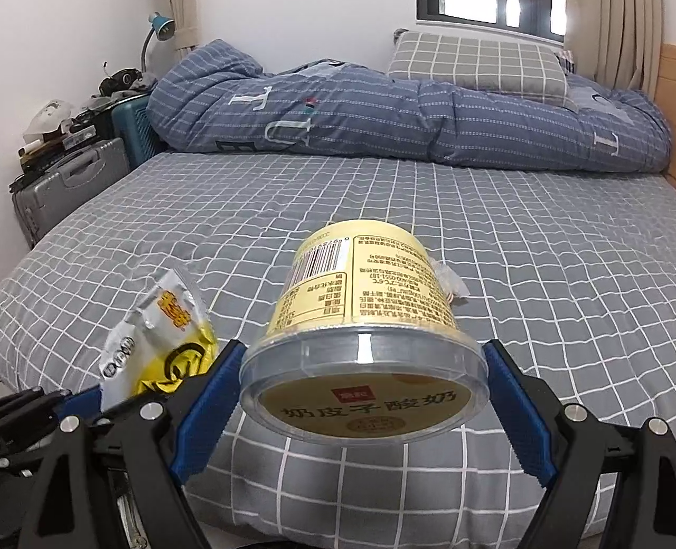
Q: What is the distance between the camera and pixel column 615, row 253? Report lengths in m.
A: Depth: 0.424m.
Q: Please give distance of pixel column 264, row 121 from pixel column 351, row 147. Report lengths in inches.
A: That's roughly 11.0in.
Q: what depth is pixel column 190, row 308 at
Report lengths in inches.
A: Looks like 6.6in.
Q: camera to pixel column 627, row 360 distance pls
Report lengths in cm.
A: I'd estimate 26.3cm.
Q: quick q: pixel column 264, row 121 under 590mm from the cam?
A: nope
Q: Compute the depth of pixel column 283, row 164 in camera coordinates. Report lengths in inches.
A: It's roughly 34.0in from the lens.
